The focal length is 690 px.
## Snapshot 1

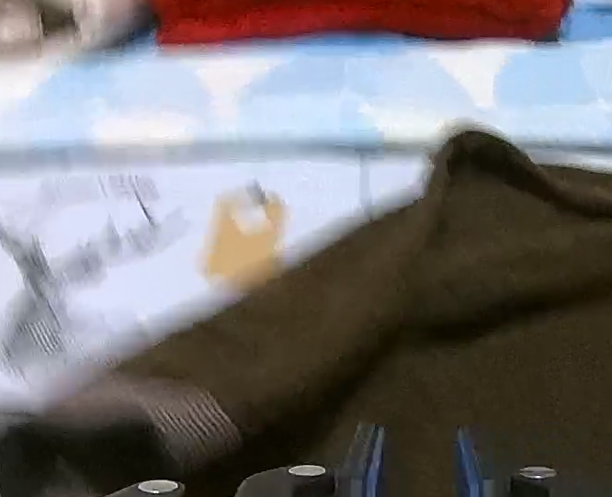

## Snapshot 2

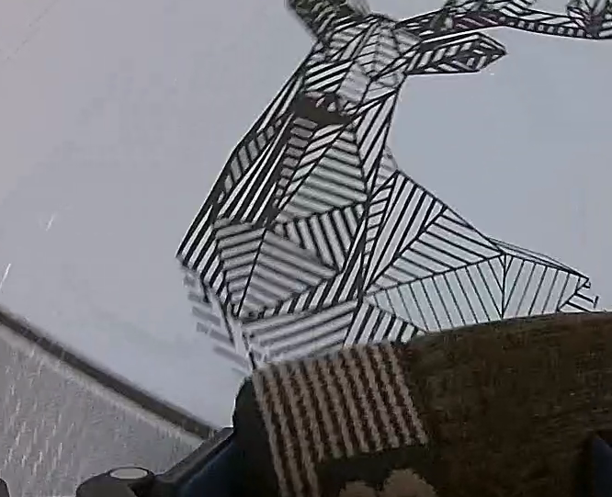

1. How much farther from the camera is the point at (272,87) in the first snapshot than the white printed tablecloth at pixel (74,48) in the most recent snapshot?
56.5 centimeters.
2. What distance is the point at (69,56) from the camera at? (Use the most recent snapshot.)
22.8 centimeters.
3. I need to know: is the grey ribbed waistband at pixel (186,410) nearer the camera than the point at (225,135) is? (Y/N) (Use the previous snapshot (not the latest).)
Y.
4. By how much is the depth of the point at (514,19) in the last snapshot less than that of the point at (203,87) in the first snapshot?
58.9 centimeters.
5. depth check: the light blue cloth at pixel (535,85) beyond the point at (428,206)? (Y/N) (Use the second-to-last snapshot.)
Y.
